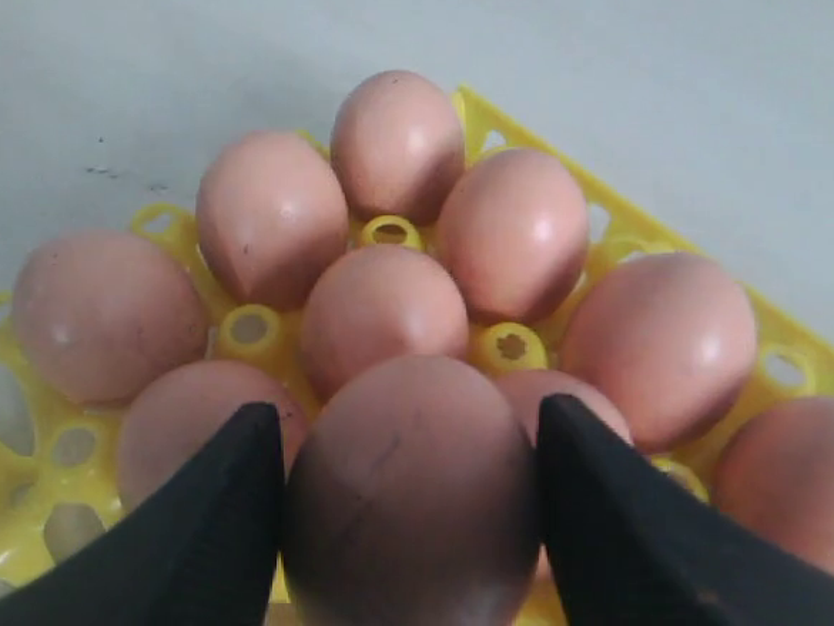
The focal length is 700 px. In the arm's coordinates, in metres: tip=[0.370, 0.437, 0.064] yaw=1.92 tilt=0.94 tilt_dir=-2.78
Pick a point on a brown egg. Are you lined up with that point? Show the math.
Brown egg: pixel (408, 499)
Where the gripper would land if lowered vertically: (407, 453)
Error right in the picture ≈ 0.000 m
Error up in the picture ≈ -0.013 m
Picture right, in the arm's axes = (cos(yaw), sin(yaw)) = (cos(1.92), sin(1.92)) = (-0.342, 0.940)
Picture up, in the arm's axes = (-sin(yaw), cos(yaw)) = (-0.940, -0.342)
Move = error right * picture right + error up * picture up = 0.000 * (-0.342, 0.940) + (-0.013) * (-0.940, -0.342) = (0.012, 0.004) m
Goal = tip + move = (0.370, 0.437) + (0.012, 0.004) = (0.382, 0.441) m
Distance to move = sqrt(0.012^2 + 0.004^2) = 0.013 m
Lined up (within 0.02 m)? 0.013 < 0.02, so yes
